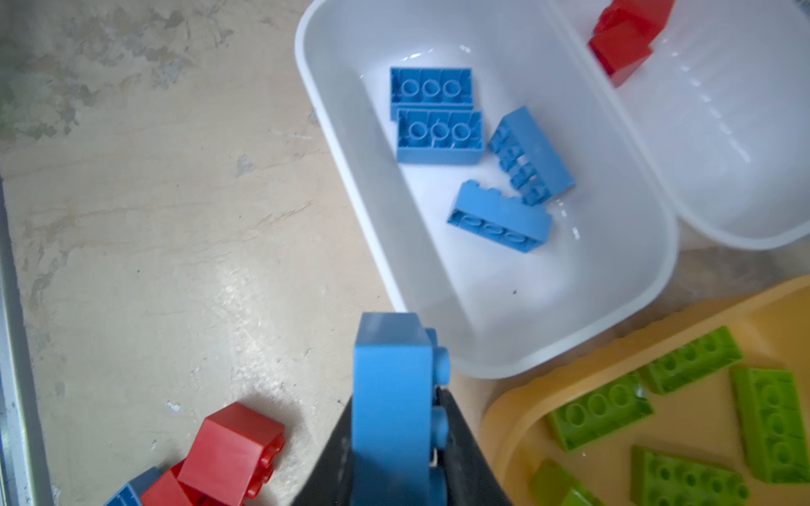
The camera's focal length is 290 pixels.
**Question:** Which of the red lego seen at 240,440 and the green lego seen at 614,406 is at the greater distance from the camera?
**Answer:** green lego

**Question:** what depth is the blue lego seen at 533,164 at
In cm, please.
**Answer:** 20

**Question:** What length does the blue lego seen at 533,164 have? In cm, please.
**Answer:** 6

